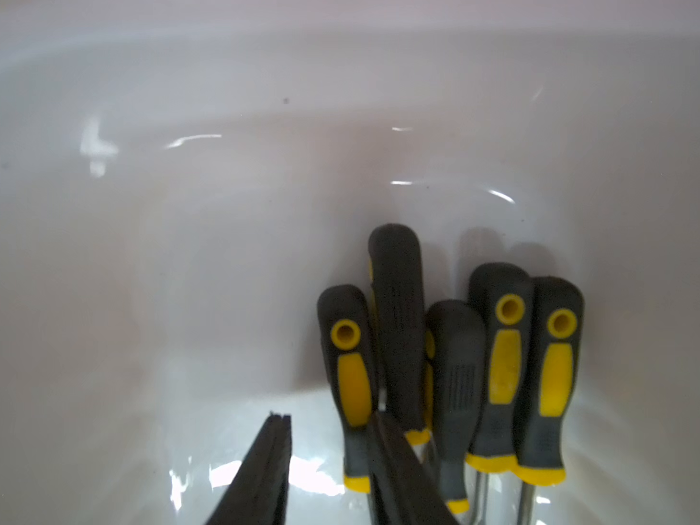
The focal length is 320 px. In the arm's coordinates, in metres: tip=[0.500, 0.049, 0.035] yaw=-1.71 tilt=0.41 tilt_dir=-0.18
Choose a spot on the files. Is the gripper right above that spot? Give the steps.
Files: pixel (505, 361)
Spot straight below the gripper: (325, 409)
Gap right in the picture ≈ 0.054 m
Gap up in the picture ≈ 0.022 m
Picture right, in the arm's axes = (cos(yaw), sin(yaw)) = (cos(-1.71), sin(-1.71)) = (-0.139, -0.990)
Picture up, in the arm's axes = (-sin(yaw), cos(yaw)) = (0.990, -0.139)
Move = gap right · picture right + gap up · picture up = 0.054 · (-0.139, -0.990) + 0.022 · (0.990, -0.139) = (0.014, -0.057) m
New position = tip + move = (0.500, 0.049) + (0.014, -0.057) = (0.514, -0.008) m
Length of the move = √(0.014² + (-0.057)²) = 0.059 m
Lined up (within 0.02 m)? 0.059 ≥ 0.02, so no
